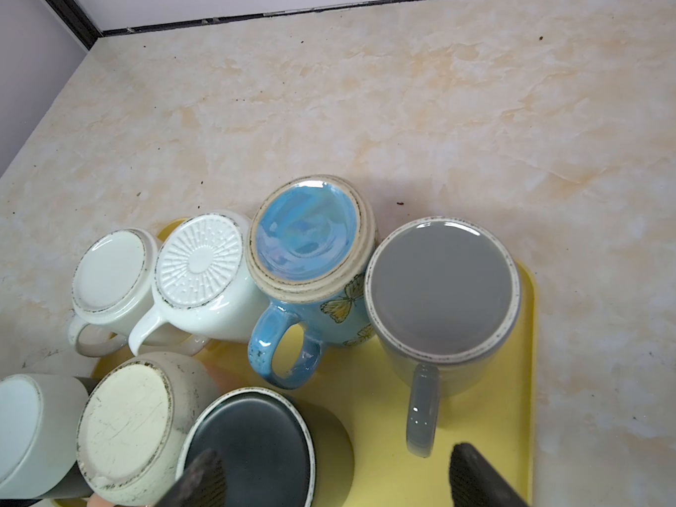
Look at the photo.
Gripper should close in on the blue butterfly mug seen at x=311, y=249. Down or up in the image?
up
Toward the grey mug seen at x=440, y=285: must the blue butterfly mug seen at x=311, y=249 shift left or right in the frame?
right
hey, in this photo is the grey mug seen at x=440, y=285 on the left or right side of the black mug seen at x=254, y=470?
right
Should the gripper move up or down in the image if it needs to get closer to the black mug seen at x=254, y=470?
down
